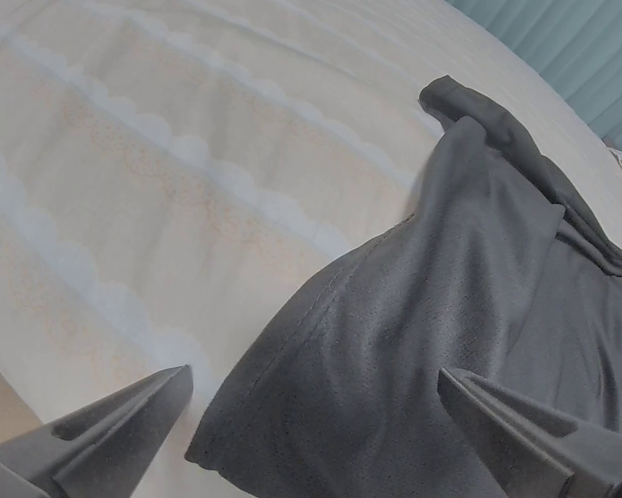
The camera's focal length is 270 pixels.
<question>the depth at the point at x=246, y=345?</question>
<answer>It's roughly 9.8 cm from the lens.</answer>
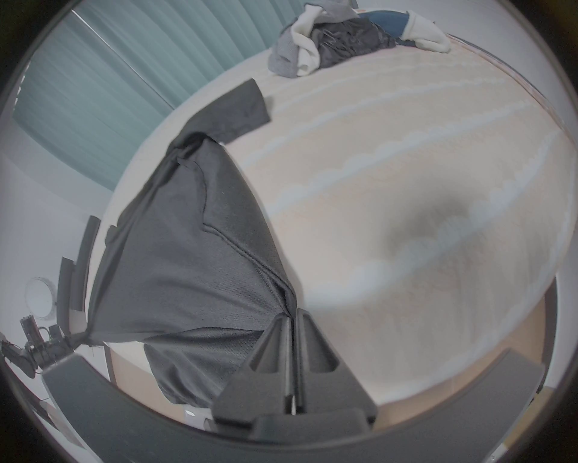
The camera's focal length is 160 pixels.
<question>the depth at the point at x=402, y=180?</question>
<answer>It's roughly 9.0 cm from the lens.</answer>
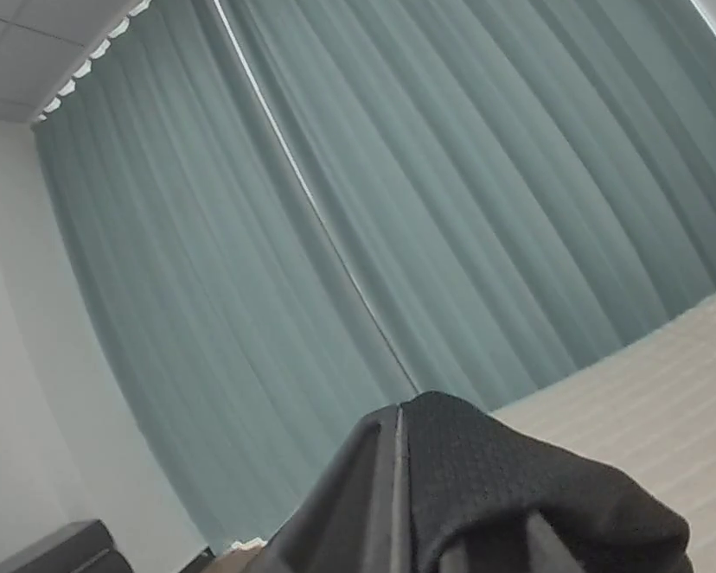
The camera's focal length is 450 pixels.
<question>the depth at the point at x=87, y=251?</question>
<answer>It's roughly 244.9 cm from the lens.</answer>
